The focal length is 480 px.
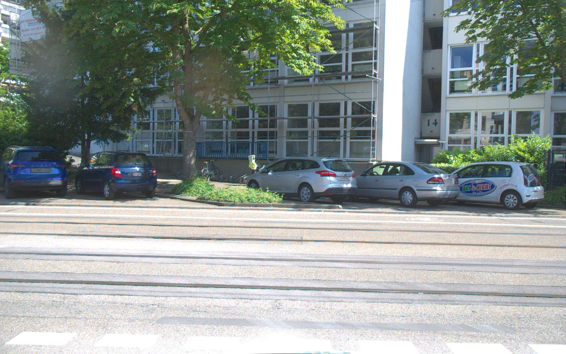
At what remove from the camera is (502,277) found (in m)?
6.05

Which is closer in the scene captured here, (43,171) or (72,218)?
(72,218)

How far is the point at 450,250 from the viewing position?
7.75 metres

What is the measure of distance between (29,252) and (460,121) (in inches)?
1214

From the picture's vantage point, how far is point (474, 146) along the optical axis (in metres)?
27.8

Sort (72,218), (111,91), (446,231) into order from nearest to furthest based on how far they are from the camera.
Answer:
(446,231)
(72,218)
(111,91)

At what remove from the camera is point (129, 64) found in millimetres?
18751

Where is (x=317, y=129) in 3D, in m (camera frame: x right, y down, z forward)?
(1.53, -2.23, 24.88)

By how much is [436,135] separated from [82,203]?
21853 millimetres

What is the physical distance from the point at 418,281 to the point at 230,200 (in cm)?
895

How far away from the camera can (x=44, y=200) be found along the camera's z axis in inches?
627

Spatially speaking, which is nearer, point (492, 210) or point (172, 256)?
point (172, 256)

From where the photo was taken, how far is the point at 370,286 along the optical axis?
5.45 m

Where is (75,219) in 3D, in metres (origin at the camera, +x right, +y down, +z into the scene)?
(-4.82, 0.99, 10.82)

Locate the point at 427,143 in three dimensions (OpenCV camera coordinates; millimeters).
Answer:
(8370, -1726, 28453)

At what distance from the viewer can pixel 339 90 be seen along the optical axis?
2415cm

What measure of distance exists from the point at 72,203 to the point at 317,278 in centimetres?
1123

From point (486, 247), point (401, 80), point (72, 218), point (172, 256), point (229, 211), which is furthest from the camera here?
point (401, 80)

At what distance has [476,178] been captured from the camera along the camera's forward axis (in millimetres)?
15763

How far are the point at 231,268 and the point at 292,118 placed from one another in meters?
18.7

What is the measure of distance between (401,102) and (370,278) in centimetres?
2154

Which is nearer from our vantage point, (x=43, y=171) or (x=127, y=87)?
(x=43, y=171)

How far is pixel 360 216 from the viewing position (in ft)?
41.6
